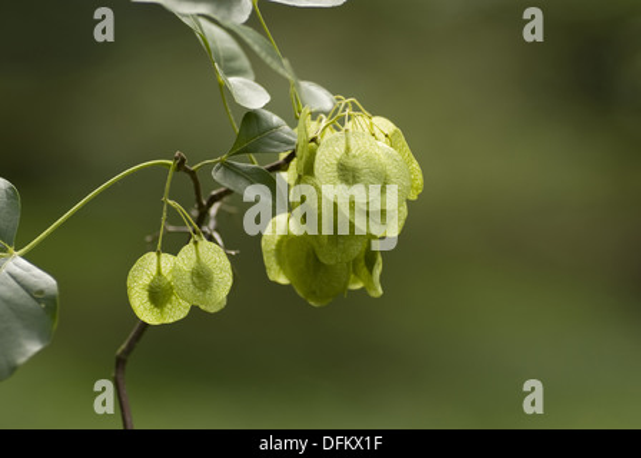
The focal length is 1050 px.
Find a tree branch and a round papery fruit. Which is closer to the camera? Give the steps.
Tree branch: at (199, 221), depth: about 30.0 cm
Round papery fruit: at (361, 168), depth: about 26.7 cm
Depths: 26.7 < 30.0
Closer to the camera: round papery fruit
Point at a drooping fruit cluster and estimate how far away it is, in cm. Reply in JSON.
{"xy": [341, 203], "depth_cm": 26.8}
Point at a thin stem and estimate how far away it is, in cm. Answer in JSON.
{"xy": [89, 199], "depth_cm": 27.6}
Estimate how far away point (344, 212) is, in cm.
26.8
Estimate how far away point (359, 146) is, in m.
0.27
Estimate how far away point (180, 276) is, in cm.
27.2
